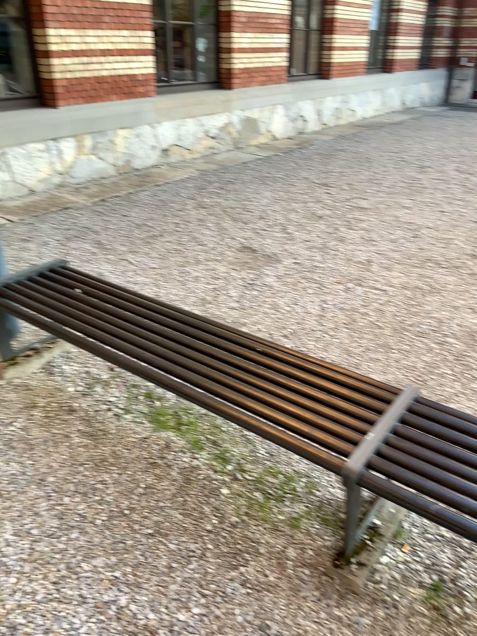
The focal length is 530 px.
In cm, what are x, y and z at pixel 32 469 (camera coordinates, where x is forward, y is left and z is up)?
(218, 85, -66)

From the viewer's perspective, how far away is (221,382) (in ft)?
6.24

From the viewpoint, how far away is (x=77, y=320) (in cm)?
235

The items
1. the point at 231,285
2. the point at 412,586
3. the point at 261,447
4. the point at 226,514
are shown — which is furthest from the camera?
the point at 231,285

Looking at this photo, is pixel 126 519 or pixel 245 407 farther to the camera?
pixel 126 519

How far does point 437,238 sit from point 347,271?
122cm

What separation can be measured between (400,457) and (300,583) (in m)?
0.56

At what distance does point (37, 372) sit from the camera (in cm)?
282

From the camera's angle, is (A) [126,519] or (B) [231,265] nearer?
(A) [126,519]

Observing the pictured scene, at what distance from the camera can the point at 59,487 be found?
2096 millimetres

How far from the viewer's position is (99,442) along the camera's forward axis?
234cm

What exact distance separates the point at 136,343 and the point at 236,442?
2.09ft

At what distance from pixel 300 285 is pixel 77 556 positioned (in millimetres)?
2551

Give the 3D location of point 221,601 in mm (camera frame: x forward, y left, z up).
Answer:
(1674, 52, -924)

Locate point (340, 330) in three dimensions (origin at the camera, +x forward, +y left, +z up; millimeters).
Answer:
(3303, -647, -122)

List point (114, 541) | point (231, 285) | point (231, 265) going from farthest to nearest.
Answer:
point (231, 265) → point (231, 285) → point (114, 541)

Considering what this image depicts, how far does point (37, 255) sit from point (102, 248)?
1.73 feet

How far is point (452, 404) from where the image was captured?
102 inches

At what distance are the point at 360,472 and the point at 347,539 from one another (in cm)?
40

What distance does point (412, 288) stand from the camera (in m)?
3.87

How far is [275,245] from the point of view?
462cm

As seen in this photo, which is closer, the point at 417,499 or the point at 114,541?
the point at 417,499

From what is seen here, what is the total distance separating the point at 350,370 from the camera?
8.78ft
